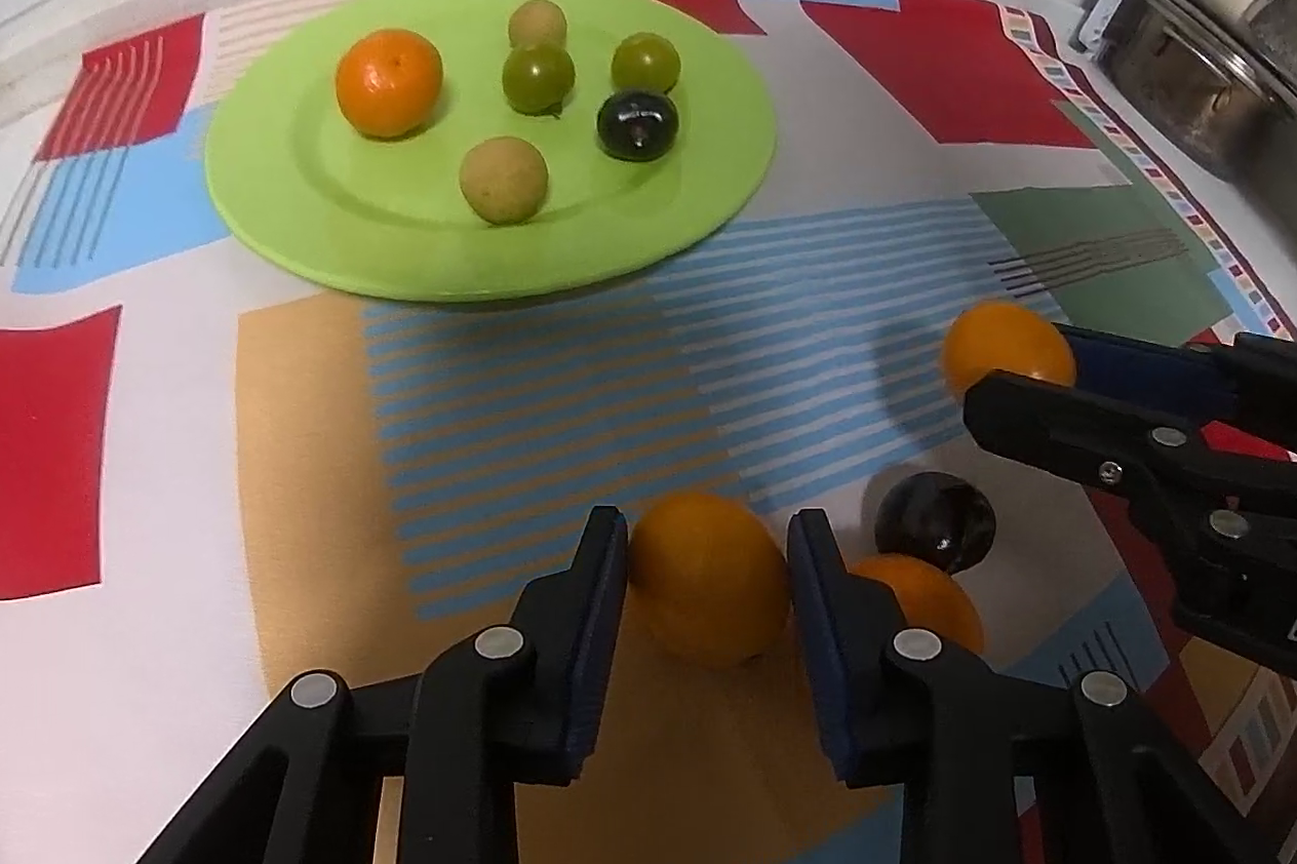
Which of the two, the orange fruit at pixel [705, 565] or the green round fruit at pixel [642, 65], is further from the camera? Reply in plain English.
It would be the green round fruit.
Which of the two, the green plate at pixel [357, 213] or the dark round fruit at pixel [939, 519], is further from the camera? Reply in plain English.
It would be the green plate.
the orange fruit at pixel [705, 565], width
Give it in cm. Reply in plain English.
Around 3.0 cm, I'd say.
